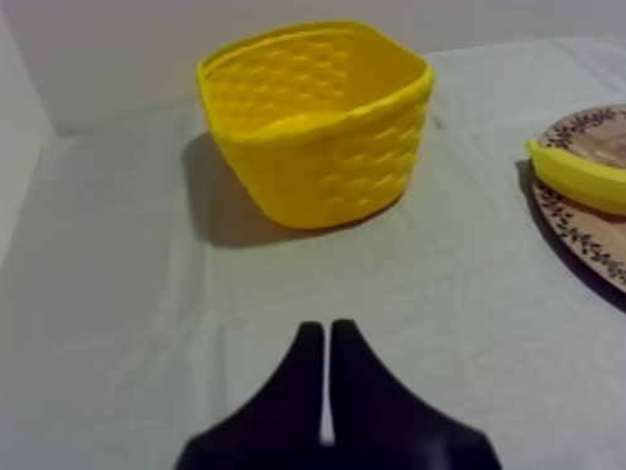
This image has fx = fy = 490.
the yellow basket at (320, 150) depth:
0.353 metres
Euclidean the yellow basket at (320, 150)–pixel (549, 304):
0.205 metres
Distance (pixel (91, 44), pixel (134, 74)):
0.080 metres
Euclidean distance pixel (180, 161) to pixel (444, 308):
0.355 metres
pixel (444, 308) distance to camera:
0.342 metres
